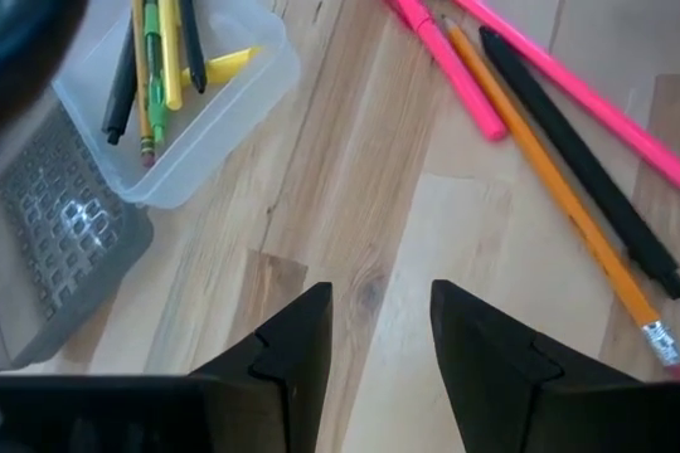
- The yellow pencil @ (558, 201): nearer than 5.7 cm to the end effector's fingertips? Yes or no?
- No.
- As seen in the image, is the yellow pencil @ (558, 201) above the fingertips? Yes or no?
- Yes.
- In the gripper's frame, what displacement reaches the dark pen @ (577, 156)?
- 8.4 cm to the right, 2.7 cm up and 7.0 cm forward.
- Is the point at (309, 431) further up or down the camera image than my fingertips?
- Down.
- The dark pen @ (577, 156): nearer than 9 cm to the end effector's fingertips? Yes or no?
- No.
